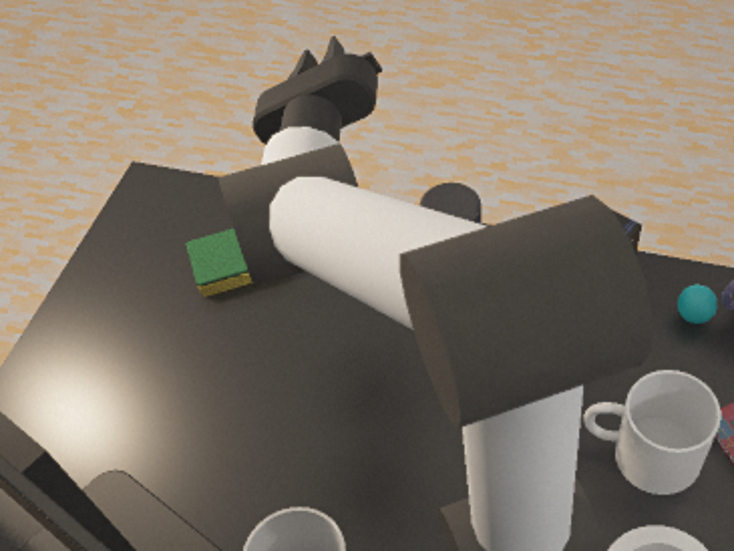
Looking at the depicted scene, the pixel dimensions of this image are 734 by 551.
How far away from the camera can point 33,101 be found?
7.786 feet

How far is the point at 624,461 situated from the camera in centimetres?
86.6

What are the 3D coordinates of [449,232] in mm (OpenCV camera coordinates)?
(46, -24, 500)

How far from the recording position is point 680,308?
3.176ft

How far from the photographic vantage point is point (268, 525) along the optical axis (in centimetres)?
79.7

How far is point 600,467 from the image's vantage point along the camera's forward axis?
89.1cm

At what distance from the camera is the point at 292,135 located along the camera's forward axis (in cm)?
78.0

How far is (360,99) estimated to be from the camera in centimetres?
83.4

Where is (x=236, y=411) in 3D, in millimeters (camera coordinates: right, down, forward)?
(-137, 146, 985)

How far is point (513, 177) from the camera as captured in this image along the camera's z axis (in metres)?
2.043

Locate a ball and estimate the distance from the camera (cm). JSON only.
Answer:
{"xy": [696, 304], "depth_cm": 95.3}
